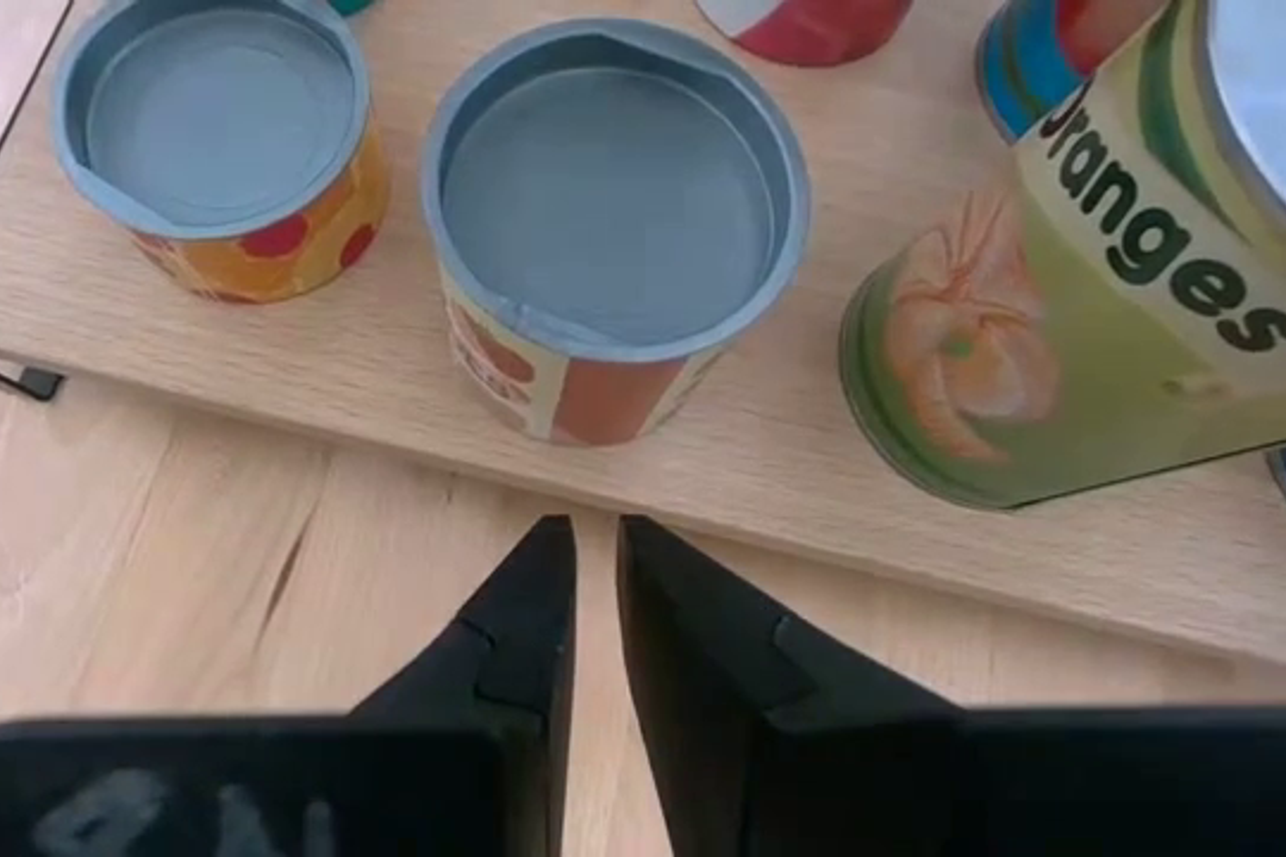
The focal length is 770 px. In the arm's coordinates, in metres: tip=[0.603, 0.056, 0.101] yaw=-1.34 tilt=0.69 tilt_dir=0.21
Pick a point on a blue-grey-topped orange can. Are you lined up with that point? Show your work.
Blue-grey-topped orange can: at (617, 203)
Spot straight below the gripper: (565, 620)
Gap right in the picture ≈ 0.003 m
Gap up in the picture ≈ 0.060 m
Picture right, in the arm's axes = (cos(yaw), sin(yaw)) = (cos(-1.34), sin(-1.34)) = (0.229, -0.973)
Picture up, in the arm's axes = (-sin(yaw), cos(yaw)) = (0.973, 0.229)
Move = gap right × picture right + gap up × picture up = 0.003 × (0.229, -0.973) + 0.060 × (0.973, 0.229) = (0.059, 0.011) m
Target = tip + move = (0.603, 0.056) + (0.059, 0.011) = (0.662, 0.067) m
Length of the move = √(0.059² + 0.011²) = 0.060 m
Lined up (within 0.02 m)? 0.060 ≥ 0.02, so no
